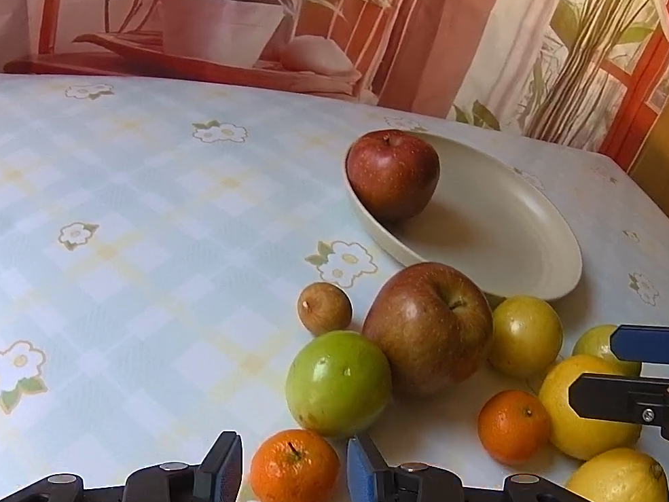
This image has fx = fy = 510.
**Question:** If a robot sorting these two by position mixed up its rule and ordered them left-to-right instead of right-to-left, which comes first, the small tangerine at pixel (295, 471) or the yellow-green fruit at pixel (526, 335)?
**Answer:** the small tangerine

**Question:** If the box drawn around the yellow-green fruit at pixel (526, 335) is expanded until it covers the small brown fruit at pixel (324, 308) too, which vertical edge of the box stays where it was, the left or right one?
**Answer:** right

